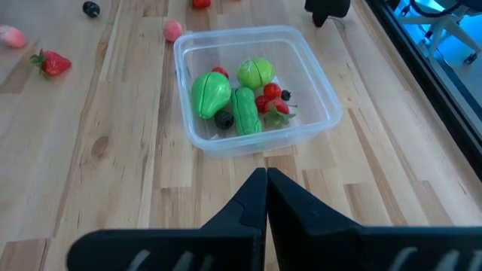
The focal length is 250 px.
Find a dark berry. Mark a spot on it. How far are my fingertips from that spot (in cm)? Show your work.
Where the fingertips would meet: at (269, 178), depth ≈ 10.9 cm
Dark berry: at (224, 119), depth ≈ 31.4 cm
Ahead = object depth - fingertip depth = 31.4 - 10.9 = 20.5 cm
Right of the fingertips ≈ -3.8 cm
Down from the fingertips ≈ -4.1 cm
Straight-line distance = √(ahead² + right² + down²) = √(20.5² + (-3.8)² + (-4.1)²) = 21.2 cm
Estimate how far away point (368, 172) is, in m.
0.311
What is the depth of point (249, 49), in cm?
34.3
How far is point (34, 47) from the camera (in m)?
0.368
